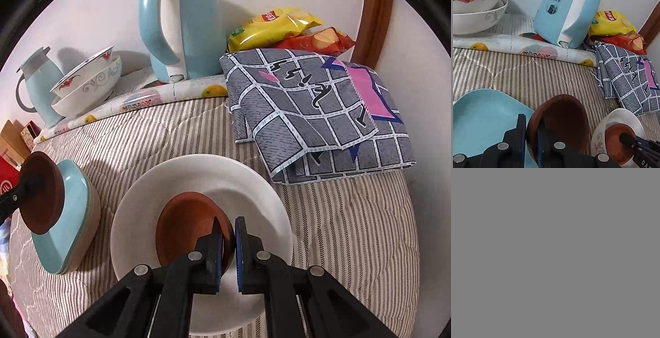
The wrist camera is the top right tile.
Q: In this picture, how far from the camera is the blue plate located at (476, 129)?
A: ~15.7 cm
Q: Checking: how far is the surface at (545, 54) from my camera right now?
A: ~29.5 cm
Q: Is the camera closer to the surface at (485, 94) than to the surface at (615, 85)?
A: yes
Q: How much distance lies between the blue plate located at (476, 129) and the surface at (545, 54), point to point?
A: ~20.1 cm
Q: Which is closest to the camera between the surface at (547, 108) and the surface at (629, 138)?
A: the surface at (547, 108)
Q: Answer this for the image: the surface at (582, 116) closer to the camera than the surface at (511, 22)?
A: yes
Q: What's the straight distance from the surface at (511, 22) over to the surface at (547, 108)?
A: ~31.9 cm
